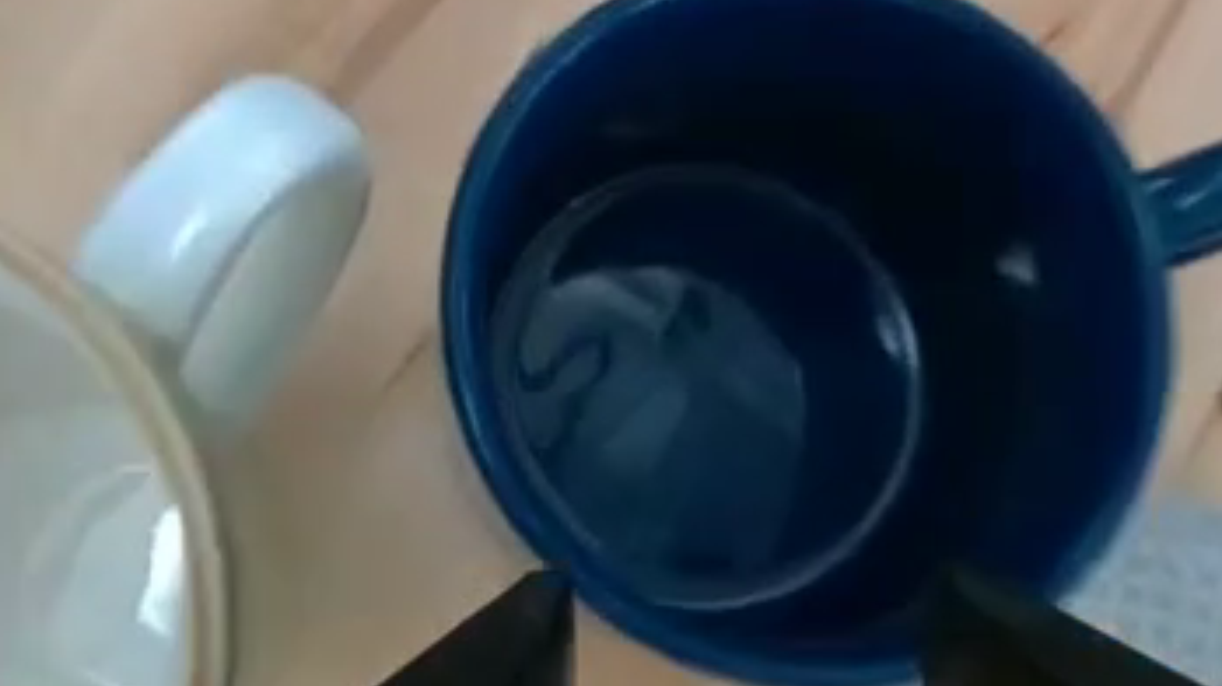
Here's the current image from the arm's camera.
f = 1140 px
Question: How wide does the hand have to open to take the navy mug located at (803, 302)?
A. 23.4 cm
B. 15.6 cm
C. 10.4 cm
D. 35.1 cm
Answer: C. 10.4 cm

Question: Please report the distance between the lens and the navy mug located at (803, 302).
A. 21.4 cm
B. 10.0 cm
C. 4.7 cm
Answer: A. 21.4 cm

